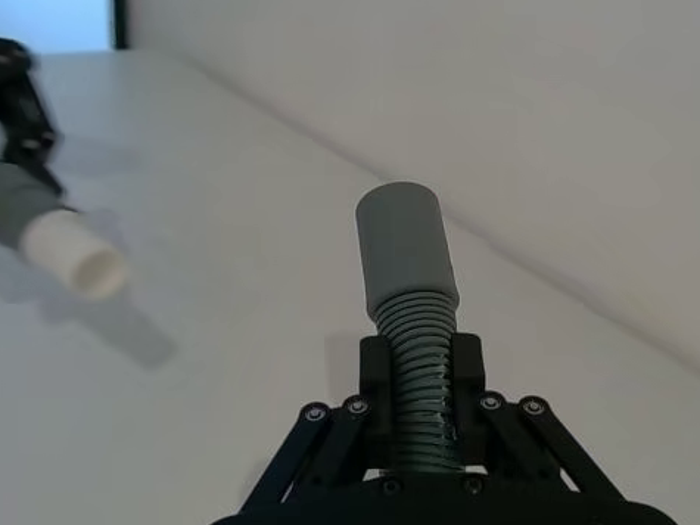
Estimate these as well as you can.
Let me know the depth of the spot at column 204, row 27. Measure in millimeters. Its depth is about 665 millimeters.
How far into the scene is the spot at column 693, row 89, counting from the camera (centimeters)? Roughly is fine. Its depth is about 31 centimeters.
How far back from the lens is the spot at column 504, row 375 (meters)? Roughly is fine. Roughly 0.33 meters from the viewpoint.
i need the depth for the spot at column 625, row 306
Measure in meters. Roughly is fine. The camera is 0.38 meters from the spot at column 625, row 306.
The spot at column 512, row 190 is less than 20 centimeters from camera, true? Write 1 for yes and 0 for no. 0
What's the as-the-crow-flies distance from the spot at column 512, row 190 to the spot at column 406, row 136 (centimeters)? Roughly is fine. Straight line: 11 centimeters.
